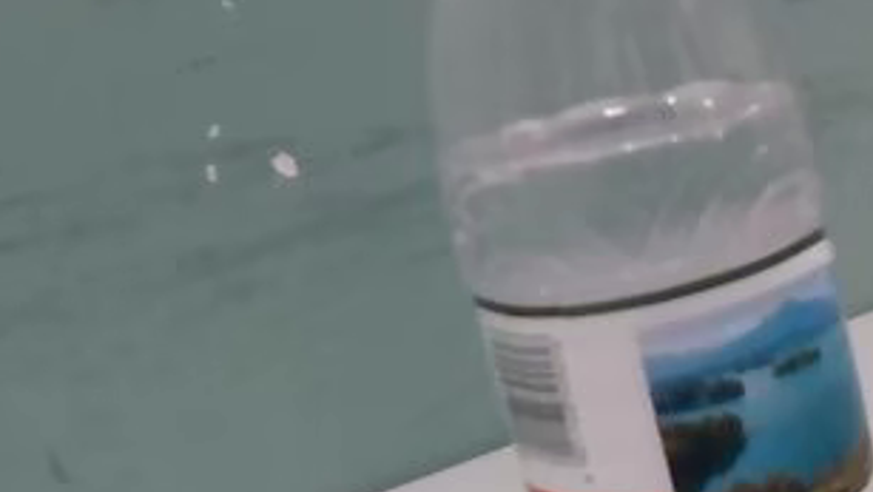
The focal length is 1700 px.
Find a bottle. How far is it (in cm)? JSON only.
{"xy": [621, 135], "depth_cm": 28.3}
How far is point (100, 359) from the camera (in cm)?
57.6
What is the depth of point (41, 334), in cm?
56.8
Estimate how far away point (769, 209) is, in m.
0.285
